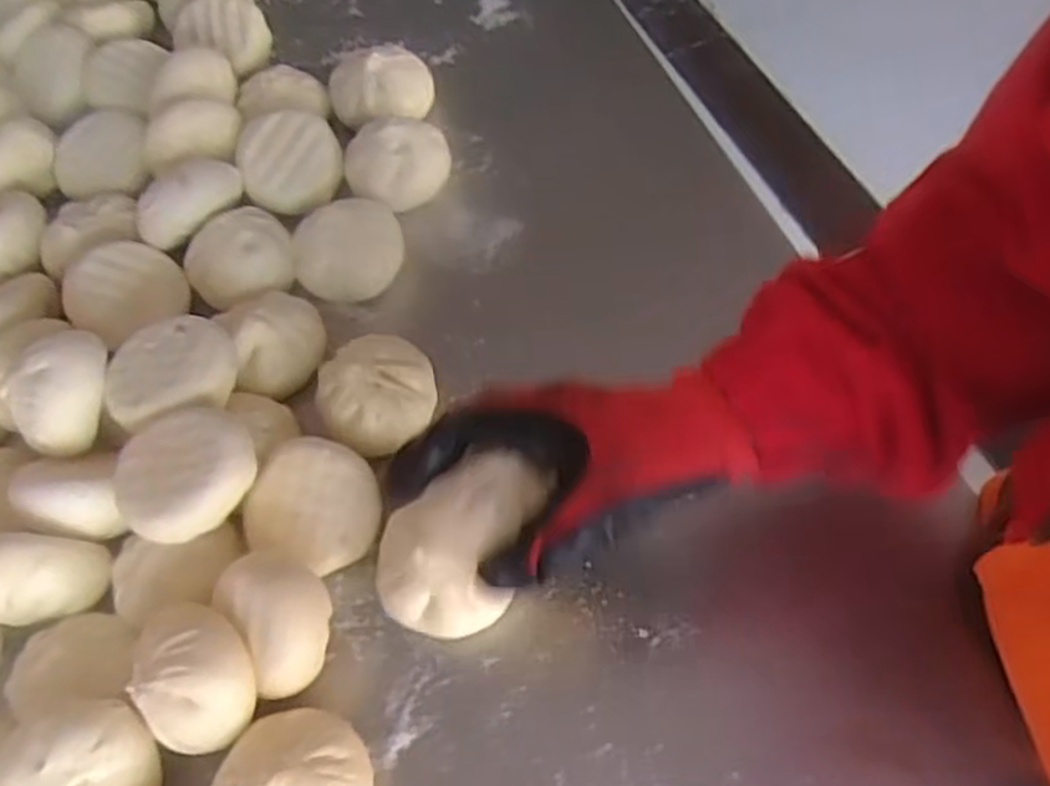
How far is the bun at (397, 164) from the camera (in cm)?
64.9
